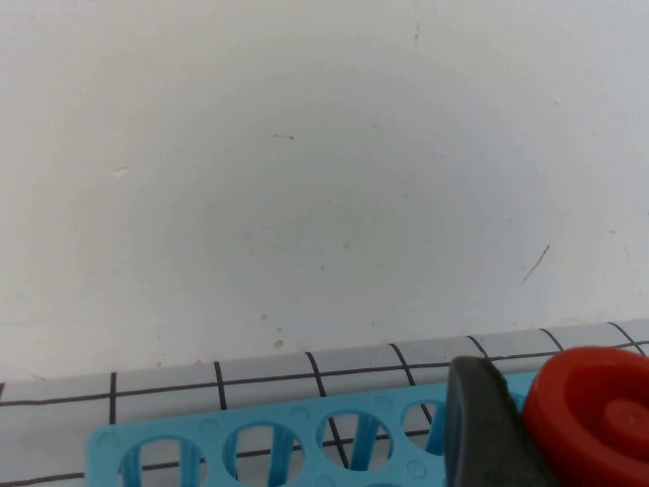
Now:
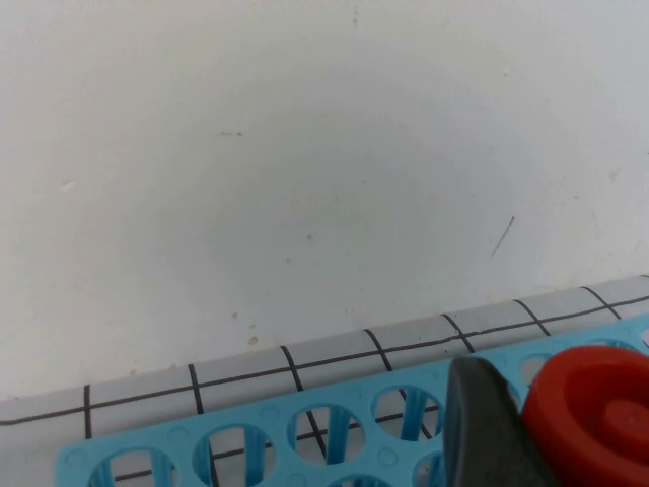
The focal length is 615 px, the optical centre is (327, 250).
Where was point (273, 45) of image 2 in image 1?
[333, 55]
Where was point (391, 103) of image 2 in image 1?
[441, 122]
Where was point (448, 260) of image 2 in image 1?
[479, 282]
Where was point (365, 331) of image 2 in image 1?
[390, 345]
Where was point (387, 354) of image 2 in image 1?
[412, 370]
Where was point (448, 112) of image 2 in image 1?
[495, 135]
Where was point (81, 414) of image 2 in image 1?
[107, 401]
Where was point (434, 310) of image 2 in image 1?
[460, 332]
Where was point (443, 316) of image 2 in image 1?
[469, 338]
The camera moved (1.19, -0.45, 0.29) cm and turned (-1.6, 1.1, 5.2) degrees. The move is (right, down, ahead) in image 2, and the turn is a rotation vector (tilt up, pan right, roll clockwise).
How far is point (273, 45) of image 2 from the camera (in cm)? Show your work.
Match in image 1: (333, 55)
Lens distortion: small
Without the rotation = (333, 55) rotated by (1.6, -1.1, -5.2) degrees = (303, 37)
Disparity in x = 303 - 273 = 30 px
Pixels from centre = 303 - 327 = -24 px
Depth = (focal length * move right - pixels from centre * move ahead) / disparity = (615 * 1.19 - (-24) * 0.29) / 30 = (731.85 - (-6.96)) / 30 = 738.81 / 30 = 24.6 cm
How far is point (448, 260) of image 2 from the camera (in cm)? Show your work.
Match in image 1: (479, 282)
Lens distortion: small
Without the rotation = (479, 282) rotated by (1.6, -1.1, -5.2) degrees = (468, 251)
Disparity in x = 468 - 448 = 20 px
Pixels from centre = 468 - 327 = 141 px
Depth = (focal length * move right - pixels from centre * move ahead) / disparity = (615 * 1.19 - 141 * 0.29) / 20 = (731.85 - 40.89) / 20 = 690.96 / 20 = 34.5 cm
